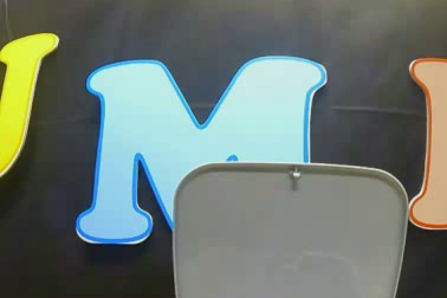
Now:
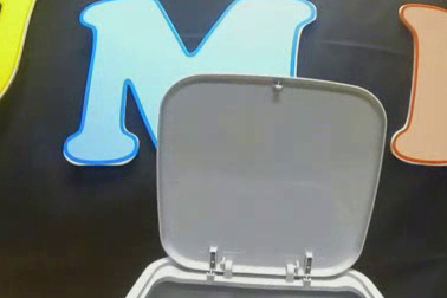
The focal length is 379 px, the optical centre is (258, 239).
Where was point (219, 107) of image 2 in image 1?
[236, 195]
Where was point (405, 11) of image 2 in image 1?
[415, 67]
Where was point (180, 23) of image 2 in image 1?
[189, 91]
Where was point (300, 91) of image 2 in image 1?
[318, 177]
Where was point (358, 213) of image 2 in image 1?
[381, 297]
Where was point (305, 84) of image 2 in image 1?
[322, 169]
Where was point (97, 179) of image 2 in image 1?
[112, 256]
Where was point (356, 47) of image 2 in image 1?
[368, 111]
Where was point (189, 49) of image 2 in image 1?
[200, 120]
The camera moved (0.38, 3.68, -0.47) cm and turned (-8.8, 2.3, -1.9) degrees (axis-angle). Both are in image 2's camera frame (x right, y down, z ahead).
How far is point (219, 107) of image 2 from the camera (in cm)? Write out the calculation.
Same point in image 1: (236, 195)
Lens distortion: too large to triangulate
Estimated depth ≈ 28.5 cm
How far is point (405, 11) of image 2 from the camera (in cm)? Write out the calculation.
Same point in image 1: (415, 67)
Lens distortion: too large to triangulate
Estimated depth ≈ 43.8 cm
